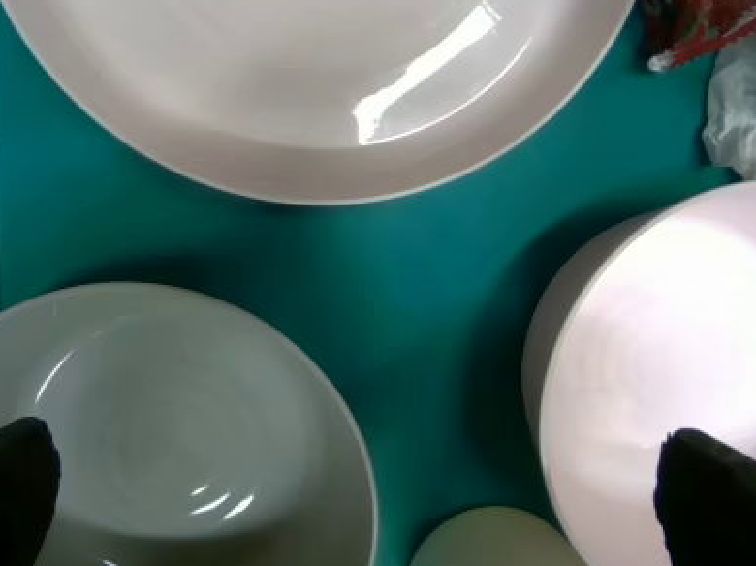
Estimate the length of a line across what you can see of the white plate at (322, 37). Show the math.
Actual span: about 15.7 cm
Edges: (28, 42), (611, 42)
Span in the image = 611 - 28 = 583 px
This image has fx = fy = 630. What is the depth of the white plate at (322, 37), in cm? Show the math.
Depth = focal length * actual span / span in the image = 630 * 15.7 / 583 = 17.0 cm
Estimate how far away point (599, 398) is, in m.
0.204
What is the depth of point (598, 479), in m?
0.204
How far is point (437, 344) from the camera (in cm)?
20.0
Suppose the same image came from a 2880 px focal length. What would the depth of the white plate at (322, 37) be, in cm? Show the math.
Depth = focal length * actual span / span in the image = 2880 * 15.7 / 583 = 77.6 cm
